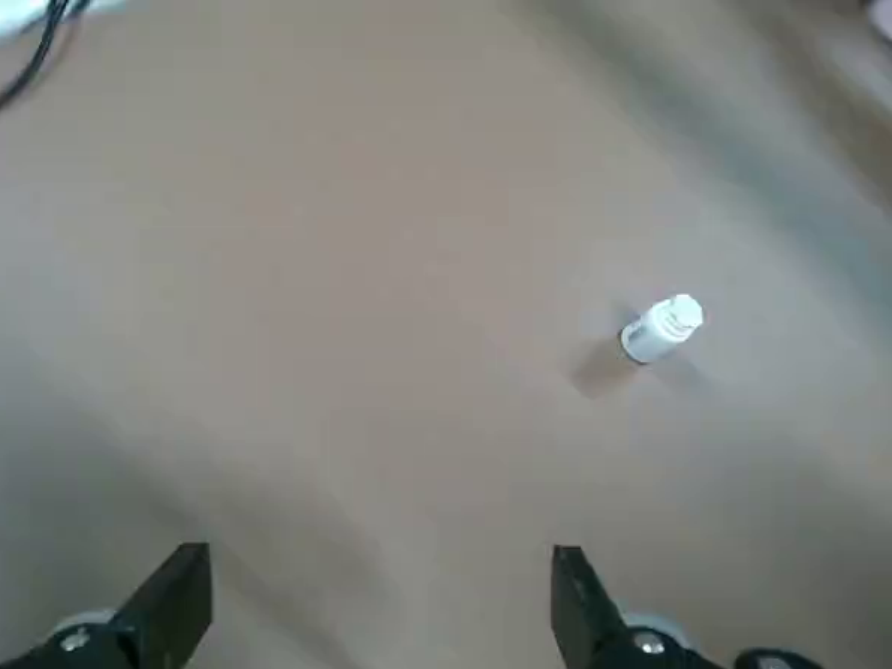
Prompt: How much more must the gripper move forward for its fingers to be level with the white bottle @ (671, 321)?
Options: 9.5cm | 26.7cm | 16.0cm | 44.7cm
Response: 26.7cm

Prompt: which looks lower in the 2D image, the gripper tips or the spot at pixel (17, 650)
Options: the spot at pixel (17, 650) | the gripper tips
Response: the spot at pixel (17, 650)

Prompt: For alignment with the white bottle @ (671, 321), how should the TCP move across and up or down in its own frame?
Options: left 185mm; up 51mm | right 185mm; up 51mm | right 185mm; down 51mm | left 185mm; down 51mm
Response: right 185mm; up 51mm

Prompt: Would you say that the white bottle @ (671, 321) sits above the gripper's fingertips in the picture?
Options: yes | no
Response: yes

